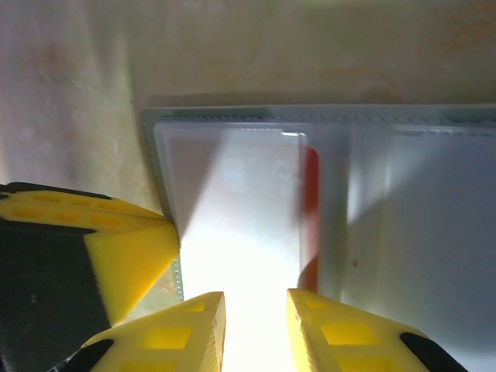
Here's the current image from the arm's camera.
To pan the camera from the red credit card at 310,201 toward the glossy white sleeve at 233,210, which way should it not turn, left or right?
right
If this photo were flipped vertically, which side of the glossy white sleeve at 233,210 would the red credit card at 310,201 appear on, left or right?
right
